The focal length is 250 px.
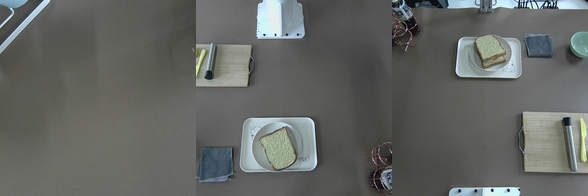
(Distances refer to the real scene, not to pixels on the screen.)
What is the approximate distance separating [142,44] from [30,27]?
7.21 inches

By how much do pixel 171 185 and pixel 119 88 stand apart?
0.166 m

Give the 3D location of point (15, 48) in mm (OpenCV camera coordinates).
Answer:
(-132, -80, 412)

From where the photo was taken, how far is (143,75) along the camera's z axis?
395 millimetres

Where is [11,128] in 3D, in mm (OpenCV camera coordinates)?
(-132, 46, 394)

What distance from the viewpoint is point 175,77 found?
1.285 feet

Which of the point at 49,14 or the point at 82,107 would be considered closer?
the point at 82,107

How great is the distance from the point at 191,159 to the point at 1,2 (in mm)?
339

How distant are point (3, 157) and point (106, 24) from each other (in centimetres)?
26.3

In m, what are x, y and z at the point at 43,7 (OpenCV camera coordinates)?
(-0.089, -0.149, 0.420)

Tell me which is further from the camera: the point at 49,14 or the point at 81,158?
the point at 49,14

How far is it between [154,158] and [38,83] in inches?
8.37

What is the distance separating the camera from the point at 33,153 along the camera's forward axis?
15.22 inches

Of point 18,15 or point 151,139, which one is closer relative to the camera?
point 151,139

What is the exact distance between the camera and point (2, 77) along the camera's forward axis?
406mm

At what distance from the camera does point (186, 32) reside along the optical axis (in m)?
0.402

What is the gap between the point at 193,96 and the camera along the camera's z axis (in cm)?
38.6

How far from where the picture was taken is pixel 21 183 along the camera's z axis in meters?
0.381

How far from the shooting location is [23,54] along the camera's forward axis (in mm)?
410

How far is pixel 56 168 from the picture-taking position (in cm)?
38.1

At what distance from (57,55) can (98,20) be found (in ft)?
0.286
